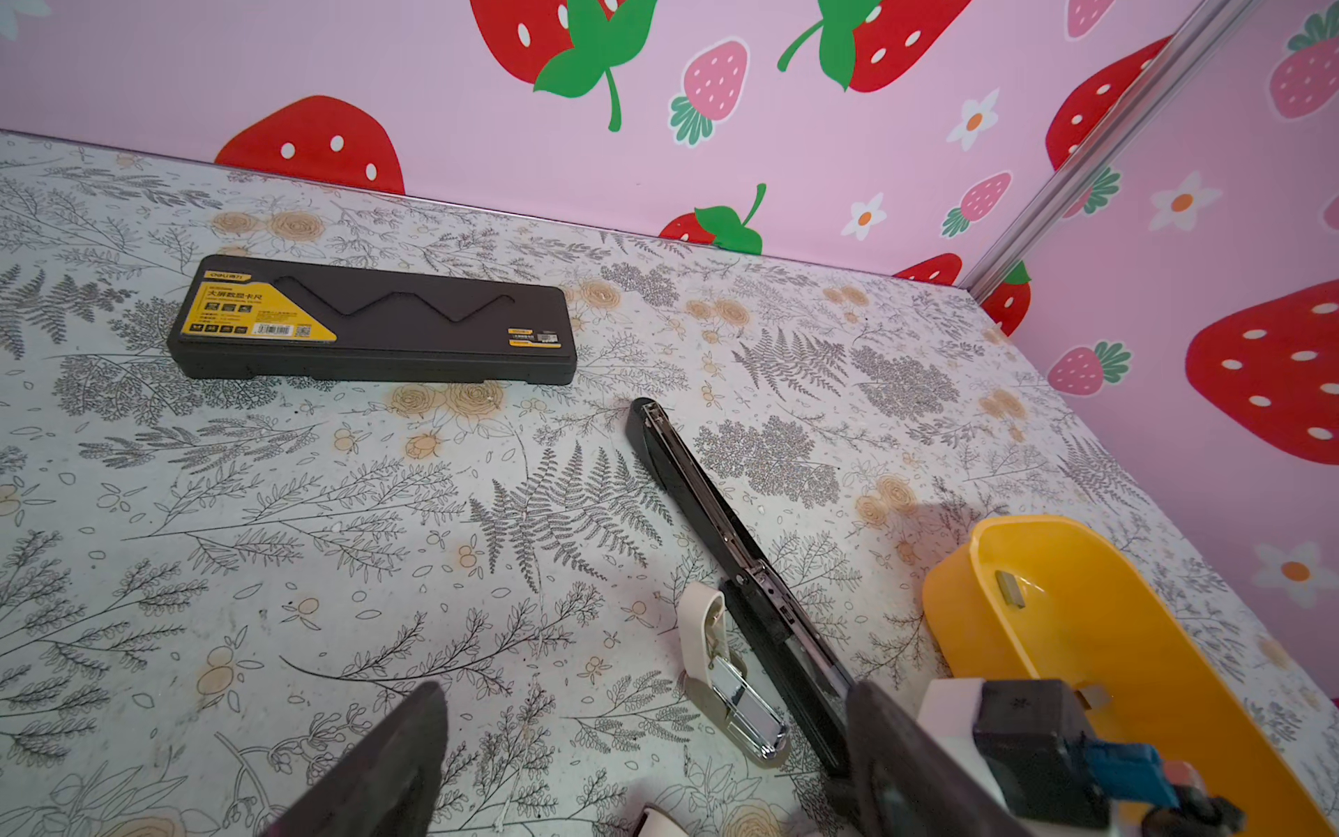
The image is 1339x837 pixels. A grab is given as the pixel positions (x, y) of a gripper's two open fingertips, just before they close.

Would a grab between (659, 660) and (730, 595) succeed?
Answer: Yes

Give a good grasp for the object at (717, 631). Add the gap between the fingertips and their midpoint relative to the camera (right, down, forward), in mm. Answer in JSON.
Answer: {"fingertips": [[653, 676], [746, 598]], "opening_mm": 70, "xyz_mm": [28, 98, 249]}

